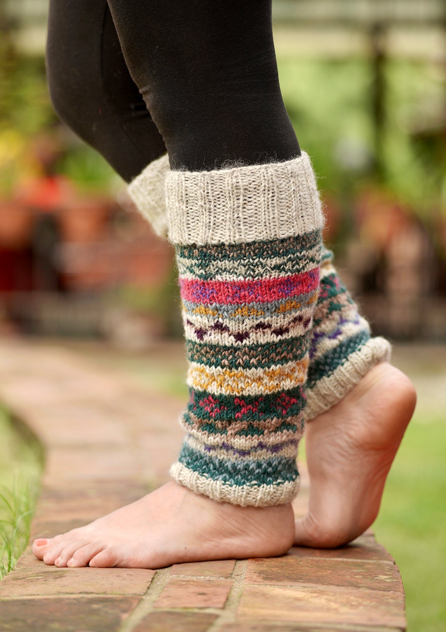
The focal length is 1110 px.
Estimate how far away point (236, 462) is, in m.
1.16
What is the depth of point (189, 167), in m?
1.13
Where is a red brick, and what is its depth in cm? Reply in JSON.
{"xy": [323, 573], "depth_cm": 113.2}
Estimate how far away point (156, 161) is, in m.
1.31
